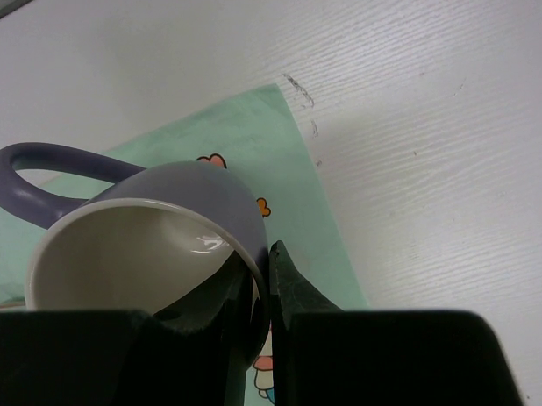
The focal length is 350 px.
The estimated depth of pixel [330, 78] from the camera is 22 centimeters.
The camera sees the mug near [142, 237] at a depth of 17 centimeters.
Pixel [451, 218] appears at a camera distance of 23 centimeters.
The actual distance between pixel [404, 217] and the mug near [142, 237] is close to 17 centimeters.
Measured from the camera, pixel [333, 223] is 24 centimeters away.
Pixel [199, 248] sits 19 centimeters from the camera.
